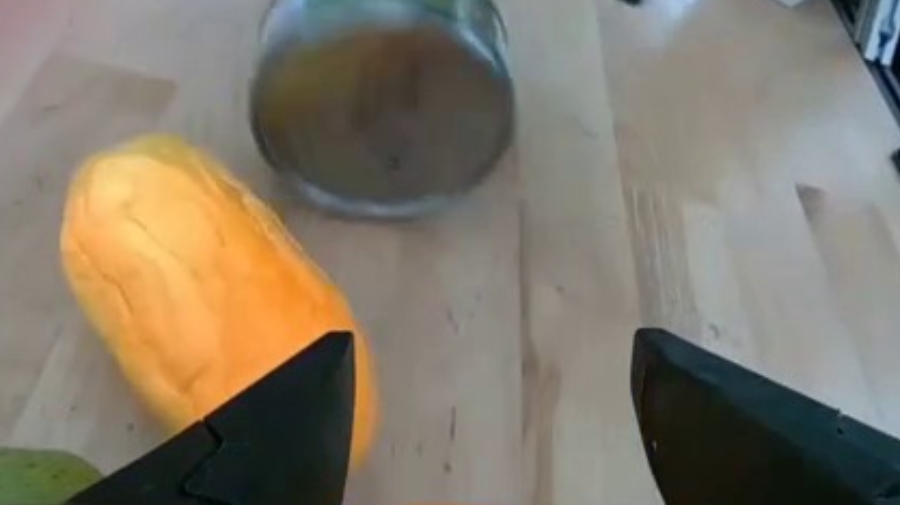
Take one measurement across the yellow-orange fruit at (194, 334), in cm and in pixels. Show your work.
Physical size ~ 5.1 cm
Opposite edges: (134, 385), (298, 248)
Apparent size = sqrt((298 - 134)**2 + (385 - 248)**2) = 214 px
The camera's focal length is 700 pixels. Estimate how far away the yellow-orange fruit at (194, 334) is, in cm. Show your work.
Distance from the camera = focal length * physical size / apparent size = 700 * 5.1 / 214 = 16.7 cm
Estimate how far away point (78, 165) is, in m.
0.234
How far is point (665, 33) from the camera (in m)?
0.387
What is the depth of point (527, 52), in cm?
34.1
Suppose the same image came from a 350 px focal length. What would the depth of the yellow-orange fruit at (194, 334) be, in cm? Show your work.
Distance from the camera = focal length * physical size / apparent size = 350 * 5.1 / 214 = 8.3 cm
